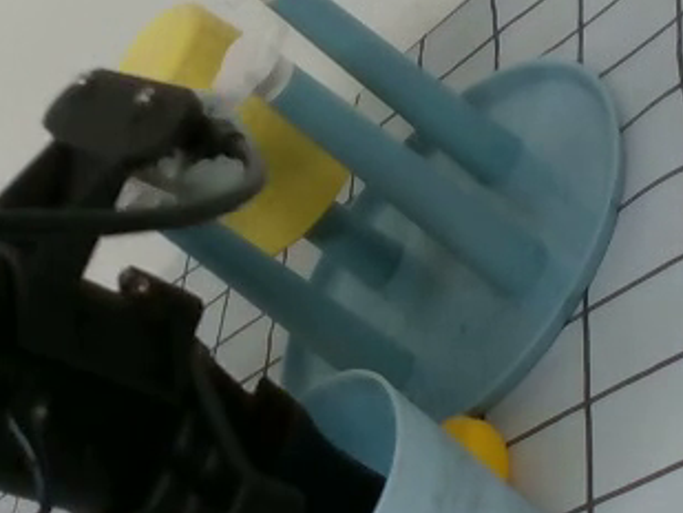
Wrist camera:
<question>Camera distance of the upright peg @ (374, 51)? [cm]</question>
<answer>The upright peg @ (374, 51) lies at roughly 44.0 cm from the camera.</answer>
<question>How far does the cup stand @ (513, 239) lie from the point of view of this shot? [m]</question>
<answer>From the viewpoint of this photo, the cup stand @ (513, 239) is 0.431 m away.</answer>
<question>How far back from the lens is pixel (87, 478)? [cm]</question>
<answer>Pixel (87, 478) is at a depth of 30.1 cm.</answer>
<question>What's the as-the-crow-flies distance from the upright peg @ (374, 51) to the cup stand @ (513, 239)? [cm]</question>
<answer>Between the upright peg @ (374, 51) and the cup stand @ (513, 239), the distance is 7.6 cm.</answer>
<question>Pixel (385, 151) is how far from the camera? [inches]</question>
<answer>The estimated depth of pixel (385, 151) from the camera is 15.9 in.</answer>
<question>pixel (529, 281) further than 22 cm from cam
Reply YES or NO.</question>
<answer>YES</answer>
